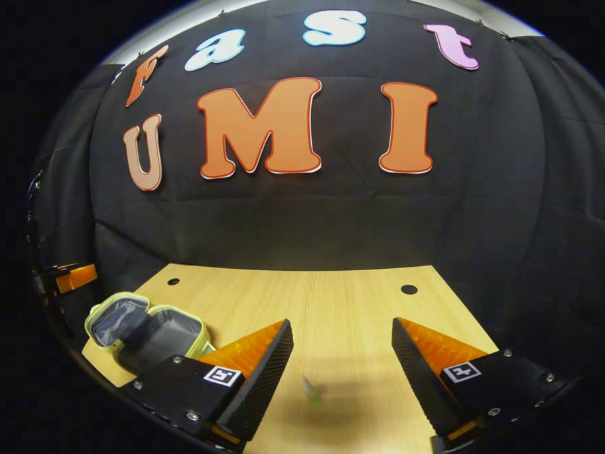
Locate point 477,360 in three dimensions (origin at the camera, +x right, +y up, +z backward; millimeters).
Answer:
(78, -73, -54)

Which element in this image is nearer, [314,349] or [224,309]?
[314,349]

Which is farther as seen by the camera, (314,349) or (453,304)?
(453,304)

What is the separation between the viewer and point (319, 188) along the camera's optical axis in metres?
0.58

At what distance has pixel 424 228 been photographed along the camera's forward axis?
0.60 meters

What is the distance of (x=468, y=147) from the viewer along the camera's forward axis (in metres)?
0.45

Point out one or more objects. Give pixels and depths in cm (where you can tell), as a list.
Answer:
- wooden table (341,303): 55.7 cm
- suitcase (138,328)
- small pale skin care tube (311,389): 29.3 cm

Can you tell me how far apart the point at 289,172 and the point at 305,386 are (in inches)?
22.58

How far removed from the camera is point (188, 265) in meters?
0.80

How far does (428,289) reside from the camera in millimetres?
562

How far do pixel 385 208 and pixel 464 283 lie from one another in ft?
1.64

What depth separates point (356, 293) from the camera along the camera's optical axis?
0.60 m

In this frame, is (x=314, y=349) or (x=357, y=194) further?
(x=357, y=194)

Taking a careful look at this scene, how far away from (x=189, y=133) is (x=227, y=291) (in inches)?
22.69

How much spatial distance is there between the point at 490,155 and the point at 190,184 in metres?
0.97

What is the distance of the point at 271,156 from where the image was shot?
0.54 metres

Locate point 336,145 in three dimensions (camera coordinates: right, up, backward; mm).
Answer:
(81, 240, -513)

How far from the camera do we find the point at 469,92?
1.186 ft
